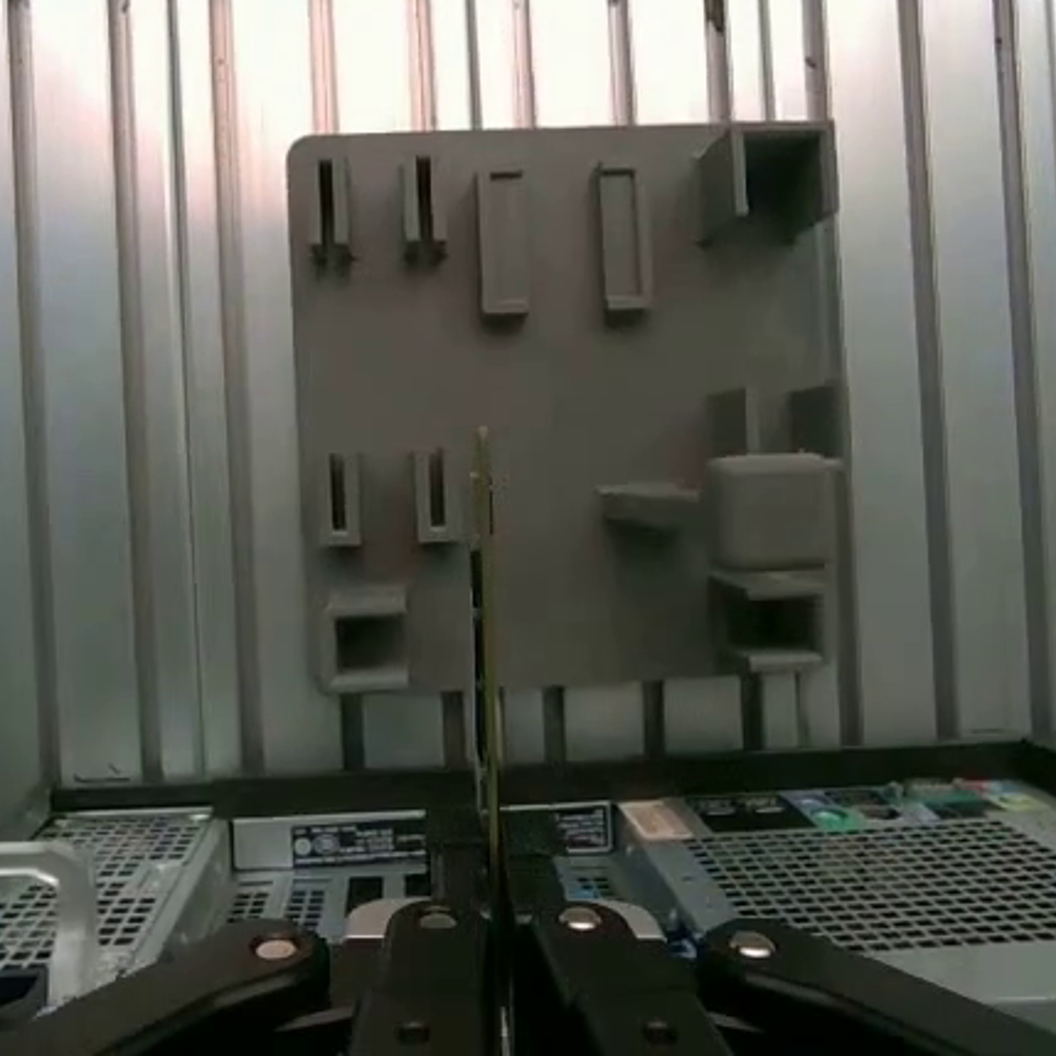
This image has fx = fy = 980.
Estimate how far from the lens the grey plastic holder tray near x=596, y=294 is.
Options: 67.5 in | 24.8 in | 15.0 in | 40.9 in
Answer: 15.0 in
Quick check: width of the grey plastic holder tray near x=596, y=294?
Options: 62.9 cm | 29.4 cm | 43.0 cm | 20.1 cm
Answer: 20.1 cm
